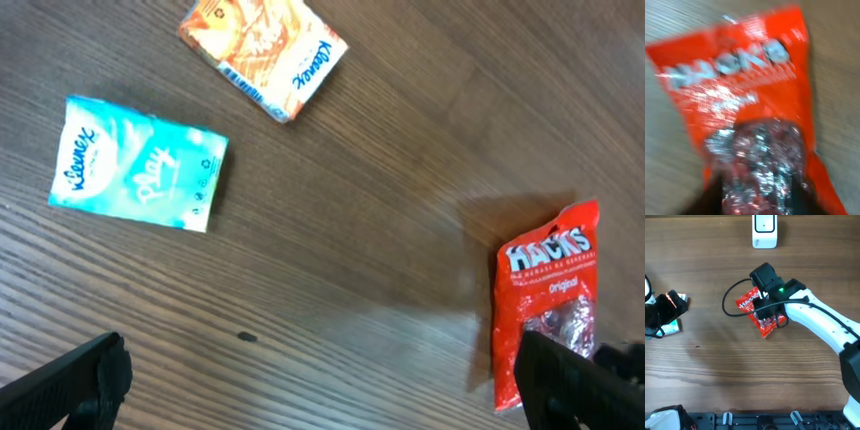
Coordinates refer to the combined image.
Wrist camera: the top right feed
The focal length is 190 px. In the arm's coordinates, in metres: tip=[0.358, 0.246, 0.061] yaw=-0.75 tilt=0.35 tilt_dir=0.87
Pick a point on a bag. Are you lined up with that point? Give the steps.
Bag: at (740, 107)
Where the gripper would land: (756, 166)
Offset right in the image ≈ -0.011 m
Offset up in the image ≈ 0.032 m
Image right, in the arm's axes = (cos(yaw), sin(yaw)) = (cos(-0.75), sin(-0.75)) = (0.732, -0.682)
Image up, in the arm's axes = (-sin(yaw), cos(yaw)) = (0.682, 0.732)
Move = offset right × image right + offset up × image up = -0.011 × (0.732, -0.682) + 0.032 × (0.682, 0.732) = (0.014, 0.031) m
New position = tip + move = (0.358, 0.246) + (0.014, 0.031) = (0.372, 0.277) m
Distance to move = √(0.014² + 0.031²) = 0.034 m
Lined up (within 0.02 m)? 0.034 ≥ 0.02, so no
